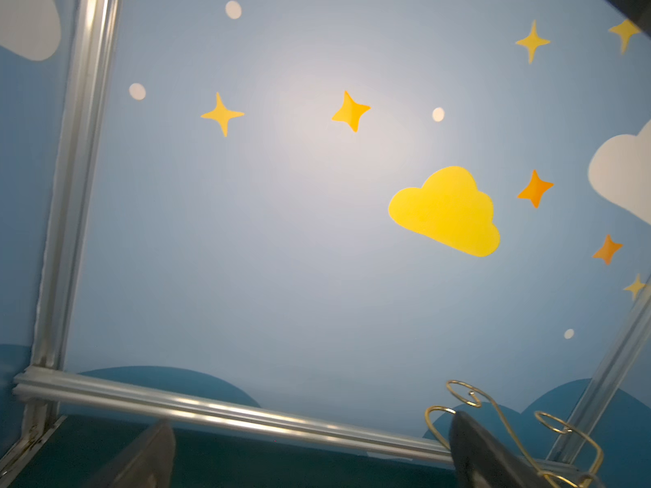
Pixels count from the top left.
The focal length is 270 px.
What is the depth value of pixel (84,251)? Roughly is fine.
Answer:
40cm.
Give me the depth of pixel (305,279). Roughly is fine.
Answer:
49cm.
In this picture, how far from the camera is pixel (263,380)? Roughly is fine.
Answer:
51cm.
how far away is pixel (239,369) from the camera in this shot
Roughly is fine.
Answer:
49cm.
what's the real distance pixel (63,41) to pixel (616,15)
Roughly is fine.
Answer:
85cm.
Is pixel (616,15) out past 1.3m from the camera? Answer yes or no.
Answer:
No.
